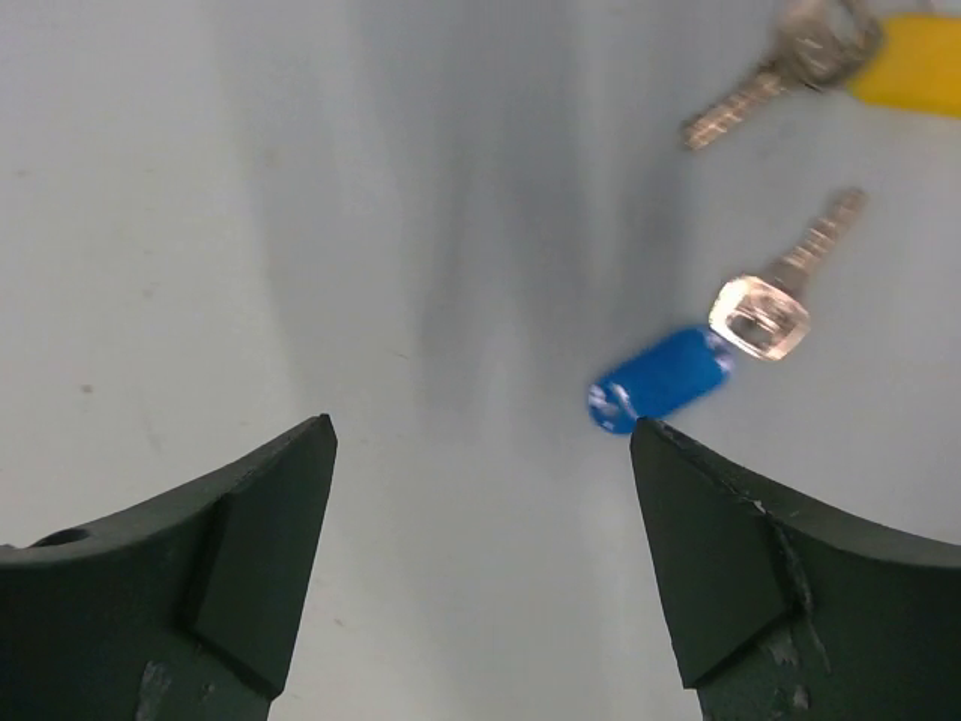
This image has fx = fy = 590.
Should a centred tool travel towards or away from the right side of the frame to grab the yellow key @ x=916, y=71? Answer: towards
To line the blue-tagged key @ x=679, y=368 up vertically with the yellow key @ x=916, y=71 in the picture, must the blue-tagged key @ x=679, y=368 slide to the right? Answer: yes
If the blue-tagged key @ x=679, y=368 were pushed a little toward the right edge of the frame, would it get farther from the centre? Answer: yes
